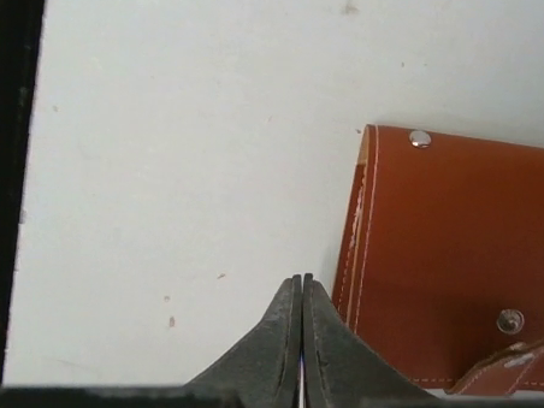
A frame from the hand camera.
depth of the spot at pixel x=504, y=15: 155 mm
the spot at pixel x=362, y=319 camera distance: 158 mm
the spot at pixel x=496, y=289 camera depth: 156 mm
